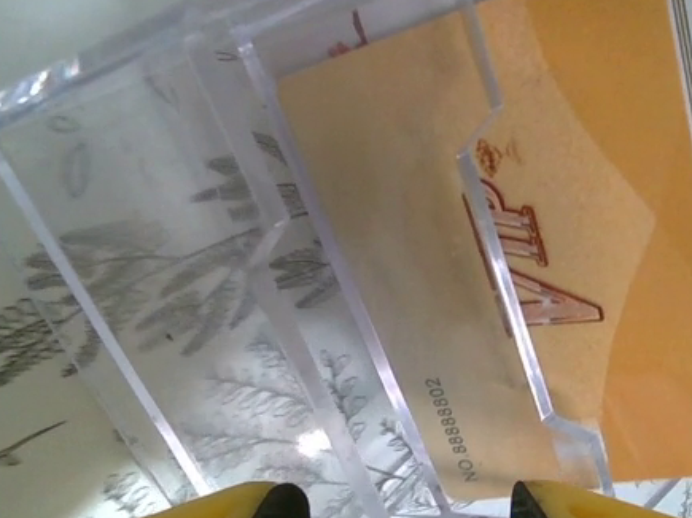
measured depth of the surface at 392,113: 9 cm
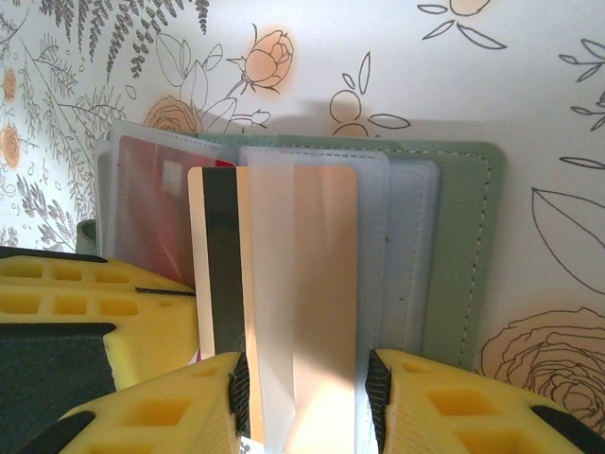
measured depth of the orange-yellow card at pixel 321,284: 9 cm
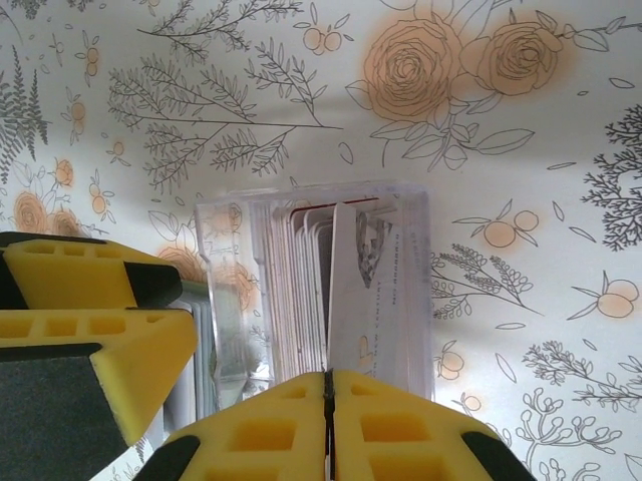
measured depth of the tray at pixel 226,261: 22 cm
